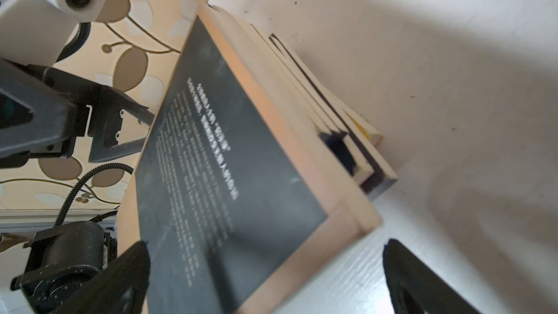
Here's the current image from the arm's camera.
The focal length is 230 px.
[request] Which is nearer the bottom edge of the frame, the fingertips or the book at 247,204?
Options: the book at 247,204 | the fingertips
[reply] the fingertips
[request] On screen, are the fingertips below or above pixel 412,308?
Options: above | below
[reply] above
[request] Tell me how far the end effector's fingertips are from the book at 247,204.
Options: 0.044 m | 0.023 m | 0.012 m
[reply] 0.023 m
